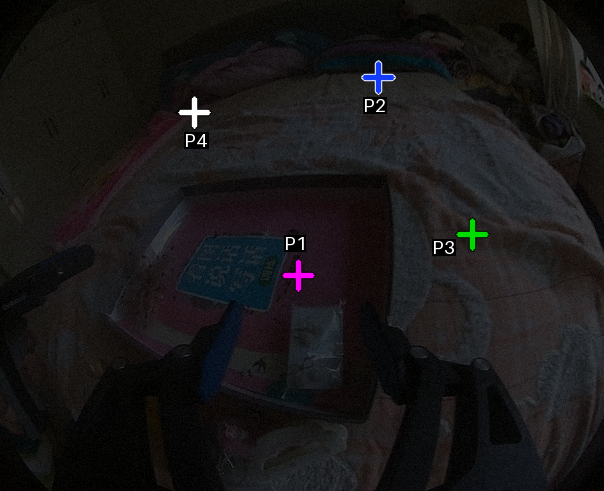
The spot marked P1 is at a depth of 0.21 m.
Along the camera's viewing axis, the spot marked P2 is 0.68 m out.
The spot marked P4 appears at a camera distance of 0.92 m.
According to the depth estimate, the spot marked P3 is 0.19 m from the camera.
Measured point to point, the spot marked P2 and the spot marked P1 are 0.87 m apart.
